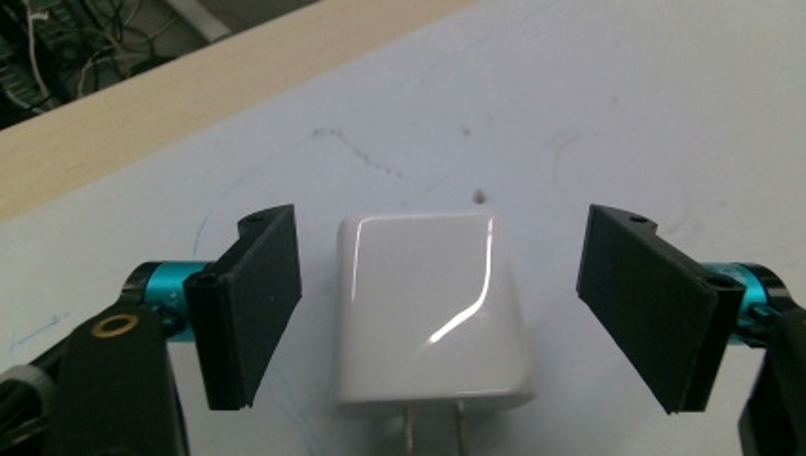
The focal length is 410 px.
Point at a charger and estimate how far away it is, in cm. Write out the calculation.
Location: (432, 346)
Opposite edges: (434, 215), (434, 409)
Span in the image = 409 − 215 = 194 px
Actual span ≈ 5.0 cm
Depth = focal length × actual span / span in the image = 410 × 5.0 / 194 = 10.6 cm
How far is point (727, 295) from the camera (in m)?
0.063
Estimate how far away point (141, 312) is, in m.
0.065
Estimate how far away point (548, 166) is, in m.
0.157
